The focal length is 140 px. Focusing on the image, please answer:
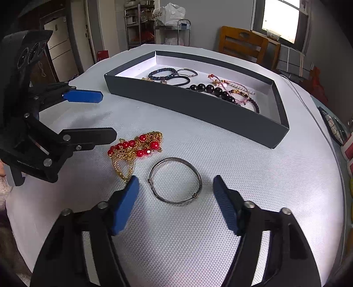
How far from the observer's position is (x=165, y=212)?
107 millimetres

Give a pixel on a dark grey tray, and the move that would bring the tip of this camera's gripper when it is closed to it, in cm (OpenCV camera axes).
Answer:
(198, 108), offset (2.9, -8.2, 3.5)

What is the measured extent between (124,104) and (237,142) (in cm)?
17.7

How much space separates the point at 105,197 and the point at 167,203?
2.39 inches

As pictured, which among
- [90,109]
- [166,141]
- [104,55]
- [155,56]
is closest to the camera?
[166,141]

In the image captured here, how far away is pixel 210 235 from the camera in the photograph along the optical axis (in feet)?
0.306

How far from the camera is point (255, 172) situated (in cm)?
12.9

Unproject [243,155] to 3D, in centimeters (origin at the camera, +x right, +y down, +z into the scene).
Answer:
(8.0, 1.2, 14.4)

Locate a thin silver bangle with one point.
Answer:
[175,182]

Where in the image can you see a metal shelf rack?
(141, 24)

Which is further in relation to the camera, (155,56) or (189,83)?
(155,56)

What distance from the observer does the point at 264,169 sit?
13.1 centimetres

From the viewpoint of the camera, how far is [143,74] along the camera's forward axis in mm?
271

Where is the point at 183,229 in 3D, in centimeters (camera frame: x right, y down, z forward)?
(0.7, 7.0, 9.8)

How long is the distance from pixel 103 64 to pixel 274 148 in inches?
20.90

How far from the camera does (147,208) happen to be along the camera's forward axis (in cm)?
10.9

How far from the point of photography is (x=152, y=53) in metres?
0.279

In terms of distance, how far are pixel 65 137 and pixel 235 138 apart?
0.179 metres

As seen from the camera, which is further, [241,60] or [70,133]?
[241,60]

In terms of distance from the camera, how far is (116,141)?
15.5 cm
